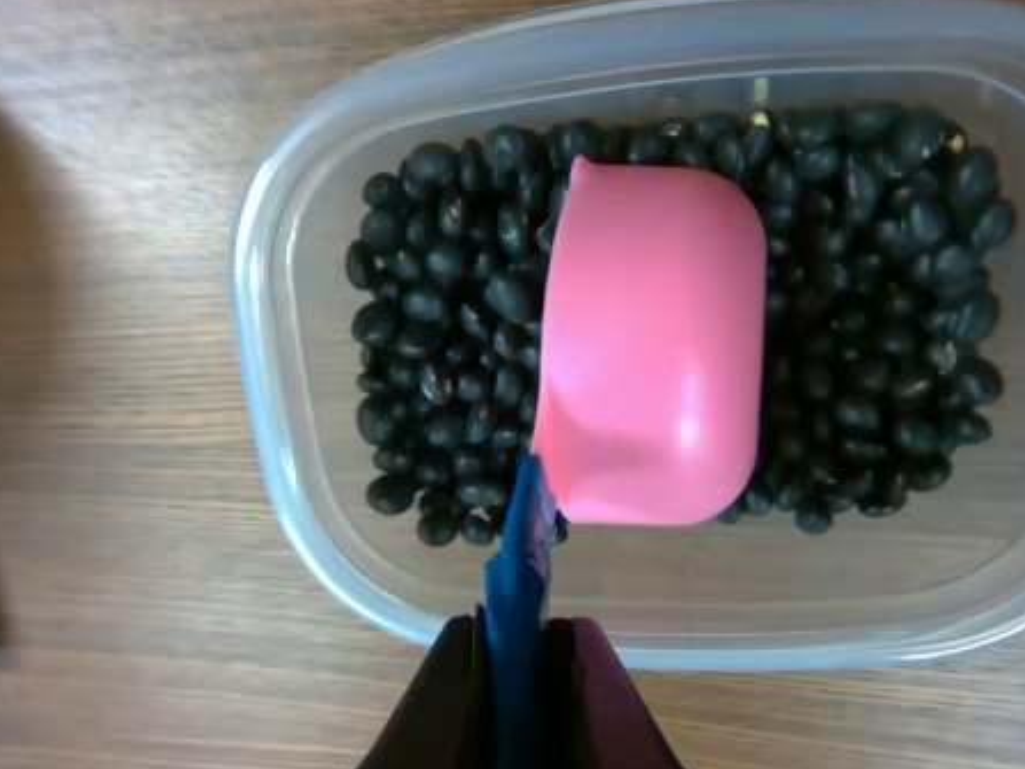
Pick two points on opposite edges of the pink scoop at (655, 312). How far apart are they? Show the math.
True size ≈ 6.8 cm
Endpoints: (638, 523), (668, 168)
Size in the image = √((668 − 638)² + (523 − 168)²) = 356 px
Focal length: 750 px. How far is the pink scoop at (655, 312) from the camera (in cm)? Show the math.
Distance = focal length × true size ÷ size in the image = 750 × 6.8 ÷ 356 = 14.3 cm
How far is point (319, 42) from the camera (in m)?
0.196
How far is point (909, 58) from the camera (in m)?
0.119
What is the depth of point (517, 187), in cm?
15.2
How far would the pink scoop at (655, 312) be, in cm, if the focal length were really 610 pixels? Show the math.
Distance = focal length × true size ÷ size in the image = 610 × 6.8 ÷ 356 = 11.7 cm
